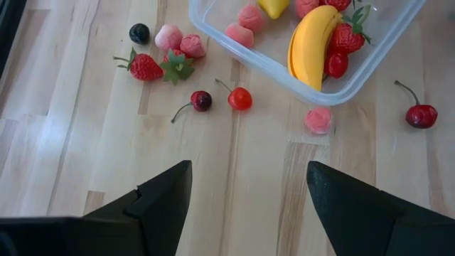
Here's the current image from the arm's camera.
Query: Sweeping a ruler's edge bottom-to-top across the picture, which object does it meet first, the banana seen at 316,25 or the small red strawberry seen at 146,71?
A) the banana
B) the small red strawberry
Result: B)
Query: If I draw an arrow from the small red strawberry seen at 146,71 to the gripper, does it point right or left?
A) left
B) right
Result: B)
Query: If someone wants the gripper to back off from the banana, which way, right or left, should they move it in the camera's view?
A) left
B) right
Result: A)
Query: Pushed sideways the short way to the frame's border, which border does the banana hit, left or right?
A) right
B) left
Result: A)
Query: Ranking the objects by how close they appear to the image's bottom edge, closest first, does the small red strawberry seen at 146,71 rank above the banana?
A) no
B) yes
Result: B)
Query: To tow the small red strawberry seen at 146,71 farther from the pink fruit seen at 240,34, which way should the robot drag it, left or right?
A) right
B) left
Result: B)
